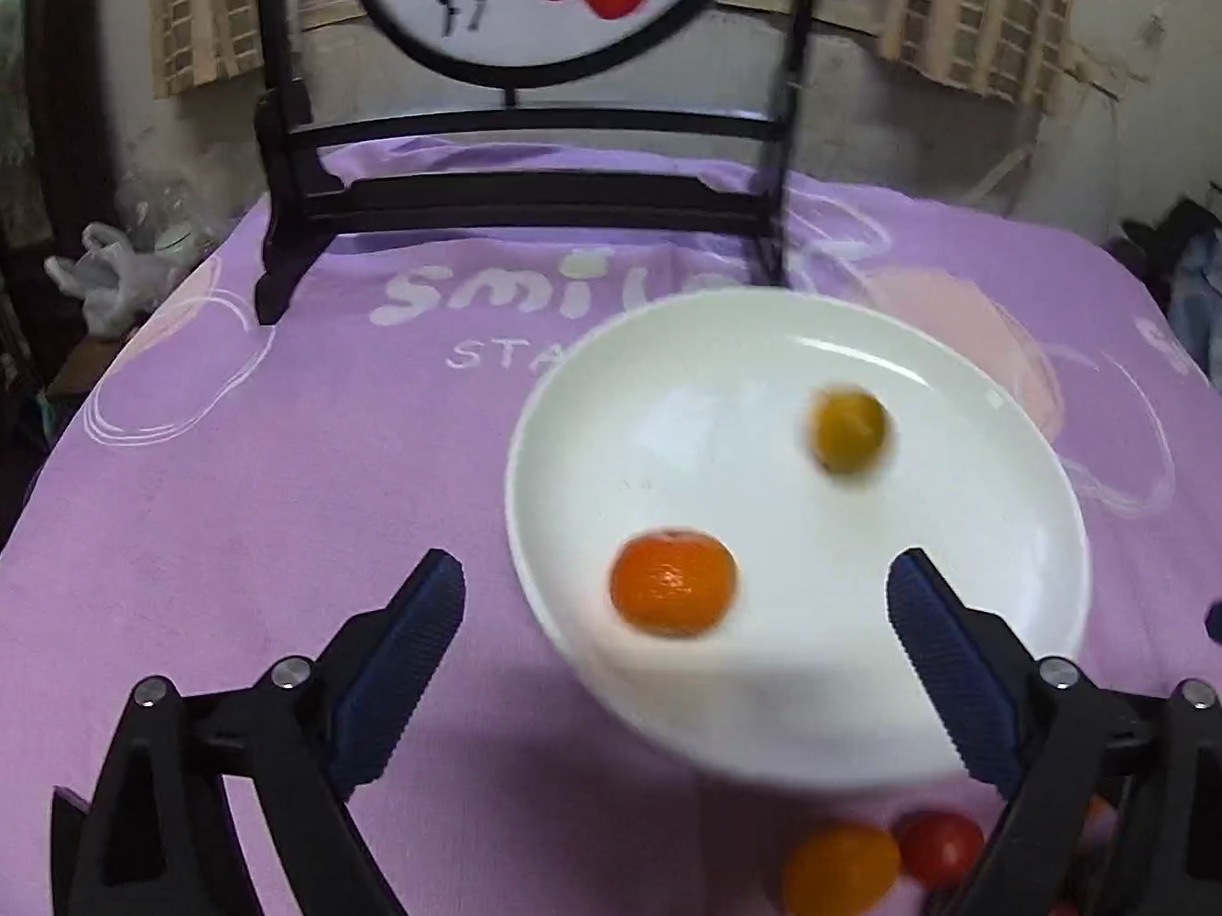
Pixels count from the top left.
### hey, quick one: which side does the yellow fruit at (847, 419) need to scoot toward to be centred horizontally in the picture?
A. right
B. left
B

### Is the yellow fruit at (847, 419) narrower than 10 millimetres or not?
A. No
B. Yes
A

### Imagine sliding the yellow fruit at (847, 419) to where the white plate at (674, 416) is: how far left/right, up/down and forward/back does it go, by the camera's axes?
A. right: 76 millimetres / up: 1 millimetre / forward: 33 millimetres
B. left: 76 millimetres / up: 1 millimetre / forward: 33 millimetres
B

